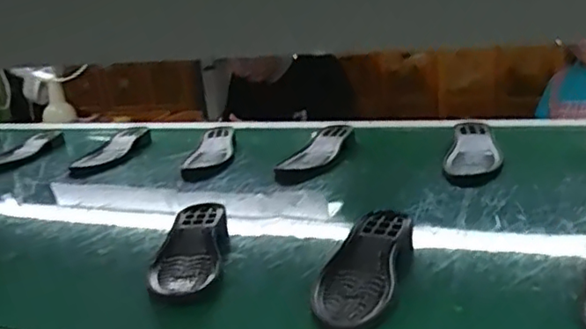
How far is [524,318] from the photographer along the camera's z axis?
53.4 cm

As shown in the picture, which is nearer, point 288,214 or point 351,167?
point 351,167

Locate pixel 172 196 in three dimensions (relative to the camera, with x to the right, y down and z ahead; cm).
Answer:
(-29.0, 7.7, 148.4)

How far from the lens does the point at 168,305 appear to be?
0.613 metres

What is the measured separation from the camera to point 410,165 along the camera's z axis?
1.032 metres

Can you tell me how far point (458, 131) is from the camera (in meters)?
1.028

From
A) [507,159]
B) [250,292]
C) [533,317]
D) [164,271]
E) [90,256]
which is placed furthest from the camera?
[507,159]

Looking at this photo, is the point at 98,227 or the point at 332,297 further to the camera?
the point at 98,227

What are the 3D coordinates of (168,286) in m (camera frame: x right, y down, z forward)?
(-0.124, 0.122, 0.618)

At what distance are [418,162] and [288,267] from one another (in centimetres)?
44.0

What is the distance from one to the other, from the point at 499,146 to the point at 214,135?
0.521m

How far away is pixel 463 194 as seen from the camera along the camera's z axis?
821mm

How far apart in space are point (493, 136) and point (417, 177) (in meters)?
0.137

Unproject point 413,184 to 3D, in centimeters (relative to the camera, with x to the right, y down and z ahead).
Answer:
(20.0, 3.3, 102.6)

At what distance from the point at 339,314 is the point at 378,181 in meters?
0.491

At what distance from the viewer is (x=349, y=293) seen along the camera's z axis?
0.584 m

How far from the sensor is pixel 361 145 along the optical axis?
104.8 centimetres

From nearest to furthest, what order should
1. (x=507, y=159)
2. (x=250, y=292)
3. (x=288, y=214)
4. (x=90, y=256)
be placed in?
(x=250, y=292) < (x=90, y=256) < (x=507, y=159) < (x=288, y=214)

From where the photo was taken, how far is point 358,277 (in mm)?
607

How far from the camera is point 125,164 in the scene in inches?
43.66

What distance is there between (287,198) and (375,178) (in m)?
0.310

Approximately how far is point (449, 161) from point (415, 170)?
98mm
